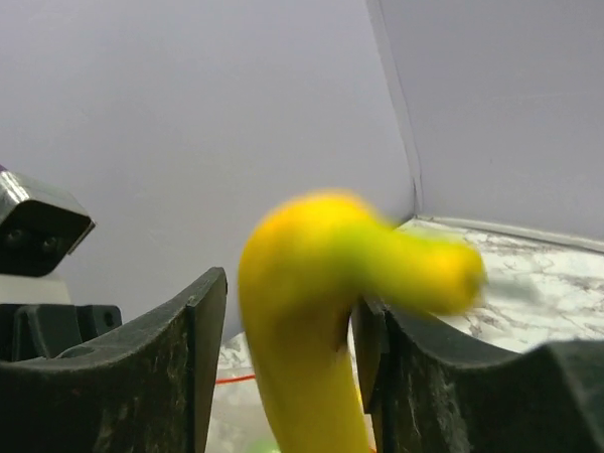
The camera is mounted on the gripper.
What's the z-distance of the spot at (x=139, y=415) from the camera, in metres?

0.070 m

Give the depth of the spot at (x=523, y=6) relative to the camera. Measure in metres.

0.565 m

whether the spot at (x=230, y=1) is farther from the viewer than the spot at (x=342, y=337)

yes

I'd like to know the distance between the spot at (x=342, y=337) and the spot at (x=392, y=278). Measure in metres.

0.033 m

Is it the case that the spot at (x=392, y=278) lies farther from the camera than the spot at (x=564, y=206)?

no

